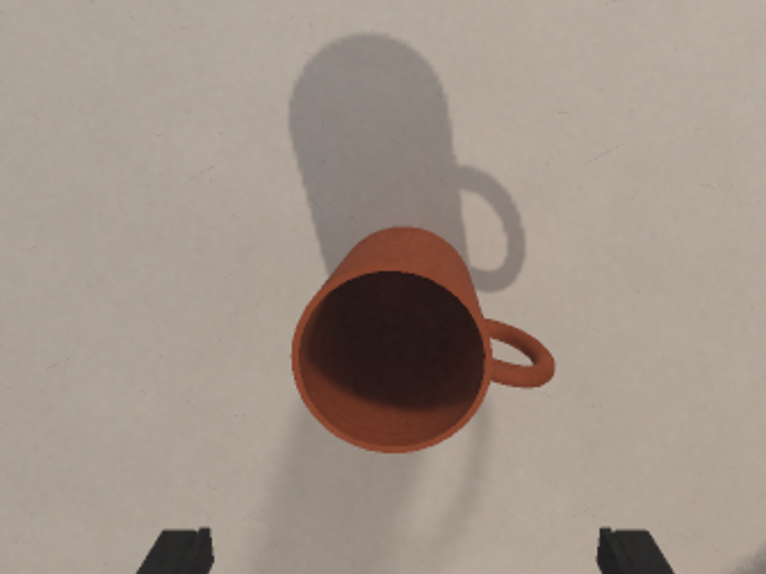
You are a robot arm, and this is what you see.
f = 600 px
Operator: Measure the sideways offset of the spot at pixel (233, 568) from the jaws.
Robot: 11.7 centimetres to the left
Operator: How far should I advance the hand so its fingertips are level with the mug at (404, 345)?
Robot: 21.6 centimetres
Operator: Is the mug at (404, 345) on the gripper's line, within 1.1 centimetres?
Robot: No
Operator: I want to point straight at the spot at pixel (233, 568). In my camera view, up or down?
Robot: Down
